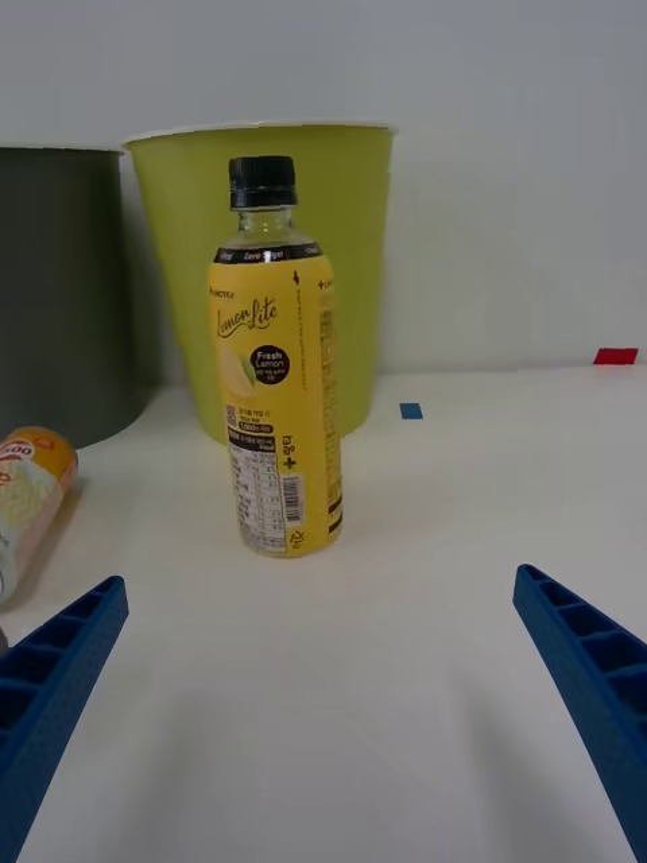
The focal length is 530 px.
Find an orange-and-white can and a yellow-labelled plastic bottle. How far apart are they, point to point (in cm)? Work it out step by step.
Orange-and-white can: at (27, 494), depth ~ 30.3 cm
Yellow-labelled plastic bottle: at (275, 362), depth ~ 24.9 cm
Difference in the image plane ~ 16.3 cm
Depth difference = 30.3 - 24.9 = 5.4 cm
Total distance = sqrt(difference in the image plane**2 + depth difference**2) = sqrt(16.3**2 + 5.4**2) = 17.2 cm
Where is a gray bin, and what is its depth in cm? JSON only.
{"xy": [61, 290], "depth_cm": 39.3}
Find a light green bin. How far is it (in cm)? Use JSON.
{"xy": [345, 243], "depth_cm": 36.8}
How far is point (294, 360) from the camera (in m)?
0.250
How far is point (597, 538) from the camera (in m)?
0.308
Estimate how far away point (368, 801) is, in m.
0.183
